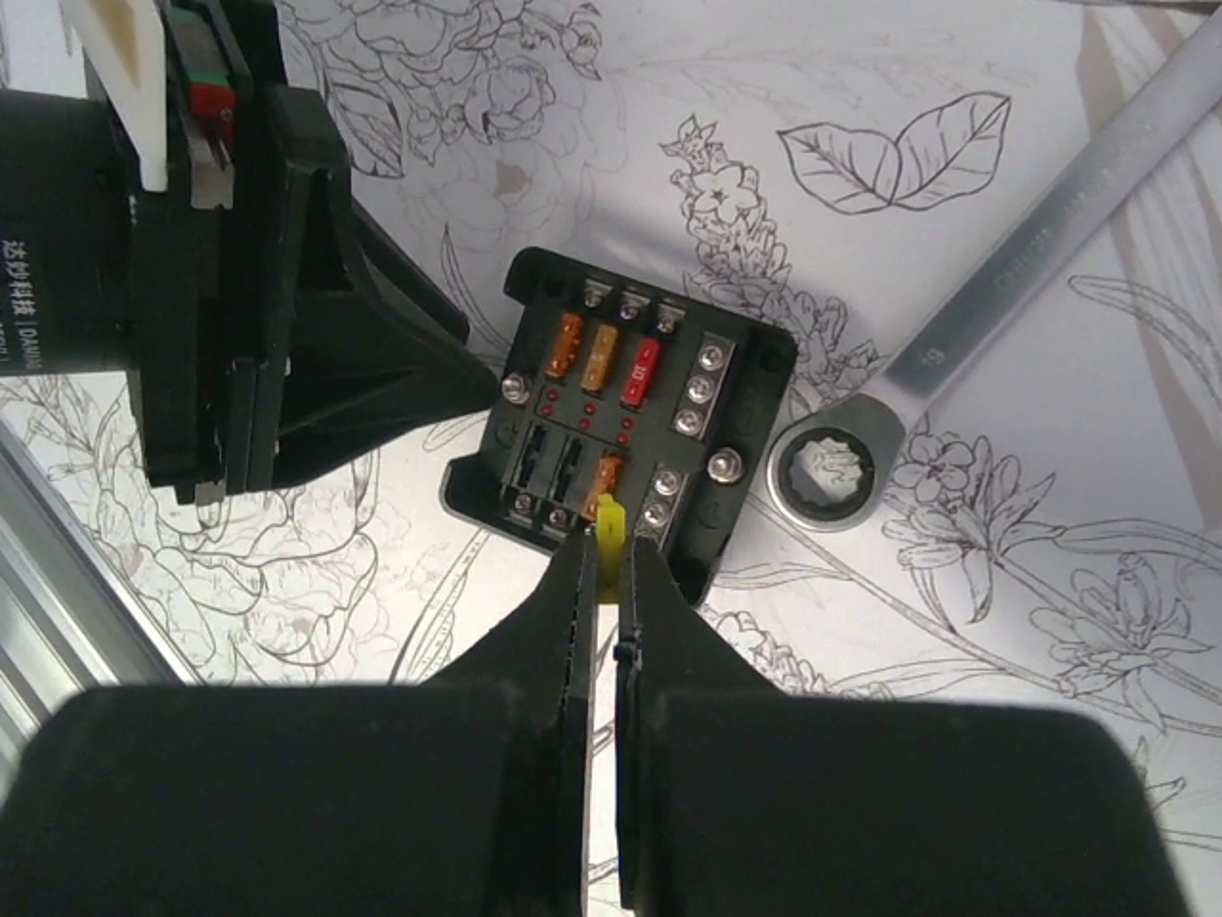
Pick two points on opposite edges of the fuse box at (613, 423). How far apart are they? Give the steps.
Physical size ~ 8.1 cm
Edges: (503, 387), (755, 471)
Size in the image = sqrt((755 - 503)**2 + (471 - 387)**2) = 266 px
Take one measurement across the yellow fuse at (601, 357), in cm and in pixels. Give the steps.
Physical size ~ 2.0 cm
Edges: (590, 392), (612, 325)
Size in the image = sqrt((612 - 590)**2 + (392 - 325)**2) = 71 px
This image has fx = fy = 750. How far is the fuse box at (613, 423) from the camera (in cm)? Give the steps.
Distance = focal length * physical size / size in the image = 750 * 8.1 / 266 = 22.8 cm
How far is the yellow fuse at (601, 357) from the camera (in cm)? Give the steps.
Distance = focal length * physical size / size in the image = 750 * 2.0 / 71 = 21.1 cm
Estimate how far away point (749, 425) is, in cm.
22.1
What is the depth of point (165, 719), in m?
0.03
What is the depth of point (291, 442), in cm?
19.9
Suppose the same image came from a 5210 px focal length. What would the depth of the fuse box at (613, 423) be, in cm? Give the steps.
Distance = focal length * physical size / size in the image = 5210 * 8.1 / 266 = 158.7 cm
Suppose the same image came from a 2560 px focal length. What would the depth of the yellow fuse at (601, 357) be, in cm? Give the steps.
Distance = focal length * physical size / size in the image = 2560 * 2.0 / 71 = 72.1 cm
